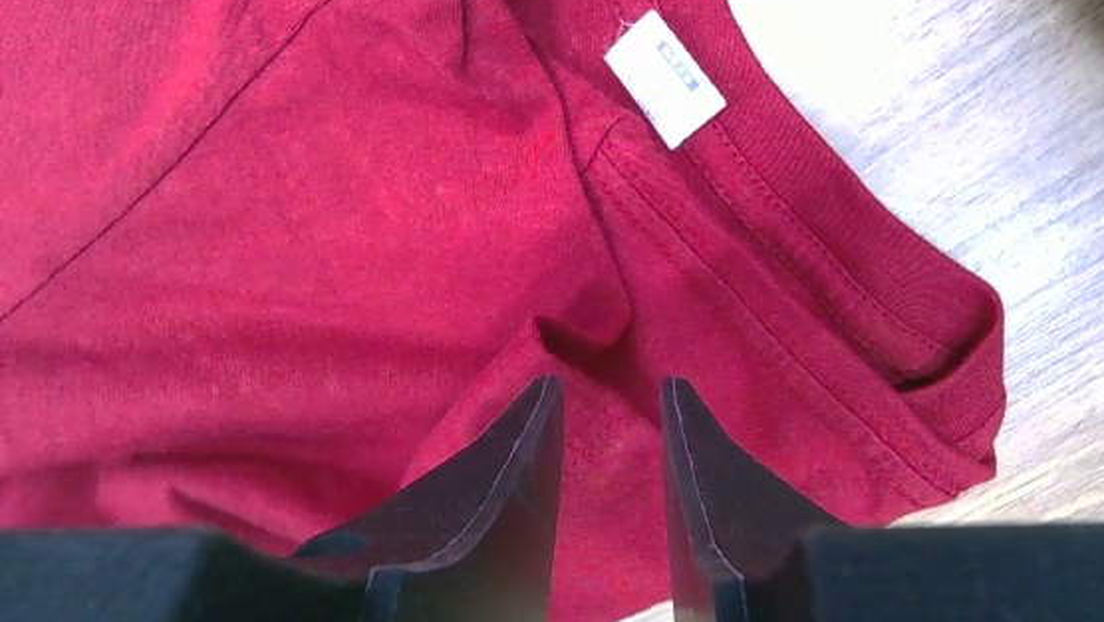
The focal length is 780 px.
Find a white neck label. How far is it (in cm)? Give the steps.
Pixel: (650, 60)
Opposite edges: (627, 32), (698, 125)
Apparent span = sqrt((698 - 627)**2 + (125 - 32)**2) = 117 px
Real span ~ 2.6 cm
Depth = focal length * real span / apparent span = 780 * 2.6 / 117 = 17.3 cm
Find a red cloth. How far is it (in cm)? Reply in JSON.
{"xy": [338, 185], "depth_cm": 18.3}
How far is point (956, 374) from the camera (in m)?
0.171
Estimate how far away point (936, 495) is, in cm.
17.5
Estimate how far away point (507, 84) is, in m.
0.173
